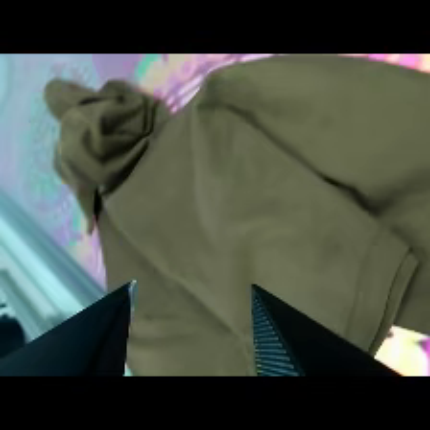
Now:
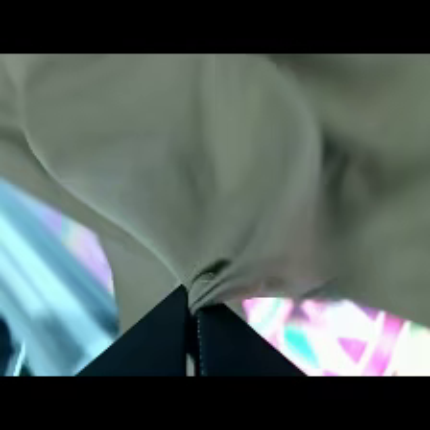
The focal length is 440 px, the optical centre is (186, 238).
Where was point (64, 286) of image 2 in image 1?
[72, 301]
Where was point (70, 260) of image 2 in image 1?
[77, 275]
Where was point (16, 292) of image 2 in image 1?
[28, 306]
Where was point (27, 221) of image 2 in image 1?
[37, 238]
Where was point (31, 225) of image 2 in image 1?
[41, 242]
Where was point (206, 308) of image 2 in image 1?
on the gripper
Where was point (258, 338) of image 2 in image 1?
on the gripper
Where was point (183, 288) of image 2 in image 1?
on the gripper
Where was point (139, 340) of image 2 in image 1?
on the gripper
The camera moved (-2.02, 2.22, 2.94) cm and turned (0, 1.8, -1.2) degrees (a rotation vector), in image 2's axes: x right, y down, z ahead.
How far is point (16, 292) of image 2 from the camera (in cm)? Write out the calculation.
Match in image 1: (28, 306)
Lens distortion: small
Corrected for the turn = (28, 306) rotated by (0, -1.8, 1.2) degrees = (11, 303)
Shift in y = 303 - 292 = 11 px
Pixels from centre = 303 - 238 = 65 px
Depth = (focal length · move down - pixels from centre · move ahead) / shift = (440 · 2.22 - 65 · 2.94) / 11 = (976.8 - 191.1) / 11 = 785.7 / 11 = 71.4 cm
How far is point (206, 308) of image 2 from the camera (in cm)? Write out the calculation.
Match in image 1: it moves with the camera, so can't triangulate
Depth by eye ≈ 16.9 cm
